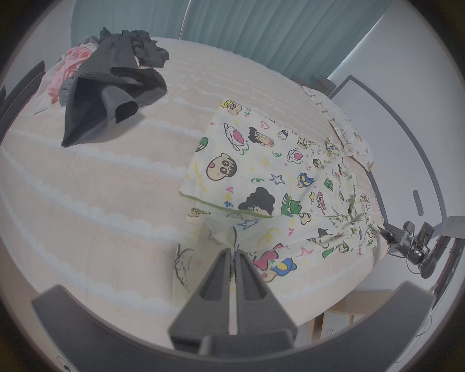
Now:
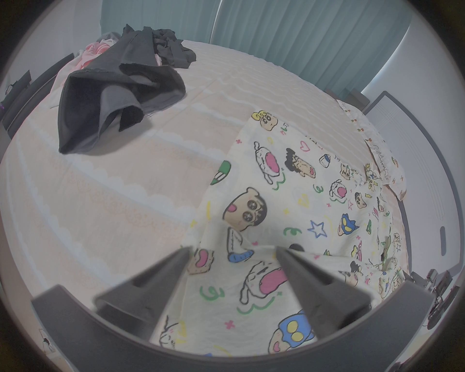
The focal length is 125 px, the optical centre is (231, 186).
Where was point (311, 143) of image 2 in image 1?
[270, 122]
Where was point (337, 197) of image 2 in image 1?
[294, 159]
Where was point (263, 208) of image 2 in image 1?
[234, 165]
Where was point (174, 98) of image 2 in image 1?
[157, 94]
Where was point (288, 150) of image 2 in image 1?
[250, 128]
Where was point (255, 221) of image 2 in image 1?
[229, 174]
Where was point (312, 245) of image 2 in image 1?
[273, 189]
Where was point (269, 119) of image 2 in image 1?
[234, 106]
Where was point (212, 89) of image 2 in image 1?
[187, 85]
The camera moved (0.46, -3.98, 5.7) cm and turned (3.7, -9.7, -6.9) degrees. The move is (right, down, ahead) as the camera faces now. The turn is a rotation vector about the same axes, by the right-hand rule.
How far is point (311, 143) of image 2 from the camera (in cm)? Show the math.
Same point in image 1: (270, 122)
Lens distortion: too large to triangulate
Estimated depth: about 20.6 cm
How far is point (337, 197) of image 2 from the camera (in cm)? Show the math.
Same point in image 1: (294, 159)
Lens distortion: too large to triangulate
Estimated depth: about 17.1 cm
